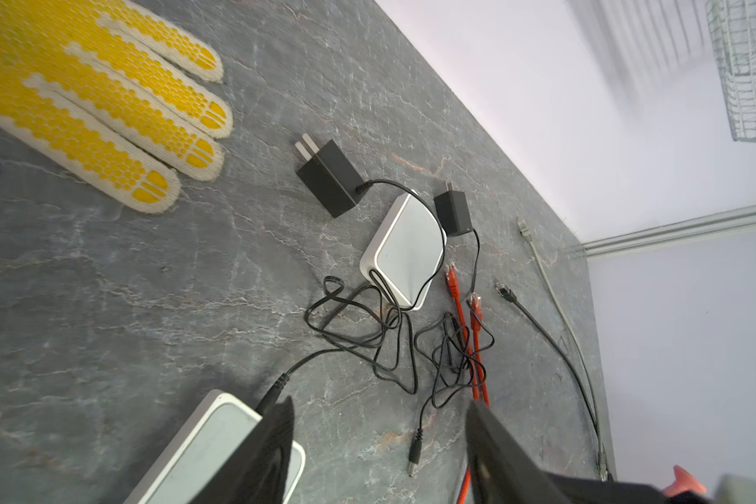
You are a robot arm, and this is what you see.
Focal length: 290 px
1. Give the lateral move that would center the gripper on the small round black plug at (415, 456). (Unit: centimeters)
I'd say 4.0 cm right.
2. lateral offset of the yellow dotted glove at (89, 99) from the gripper fingers in centimeters?
15.5 cm left to line up with the yellow dotted glove at (89, 99).
3. What's the forward offset of the yellow dotted glove at (89, 99) from the fingertips along the tool axis in centimeters?
Estimated 12.0 cm.
